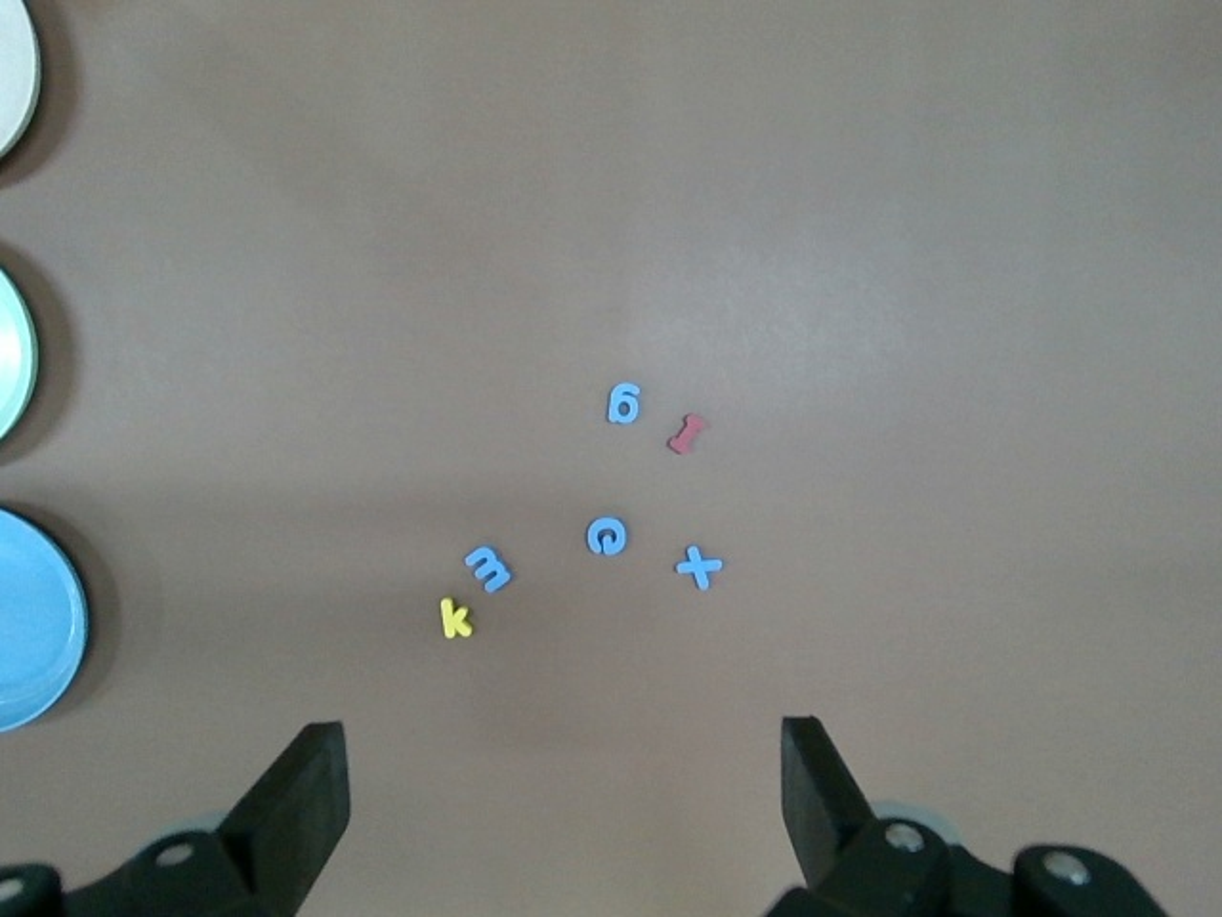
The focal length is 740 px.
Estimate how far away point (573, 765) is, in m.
0.646
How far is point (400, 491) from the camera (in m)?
0.623
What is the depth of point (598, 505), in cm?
62.2
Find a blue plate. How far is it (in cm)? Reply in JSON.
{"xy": [44, 616], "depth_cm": 62.5}
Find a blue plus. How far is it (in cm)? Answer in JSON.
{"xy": [697, 564], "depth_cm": 62.1}
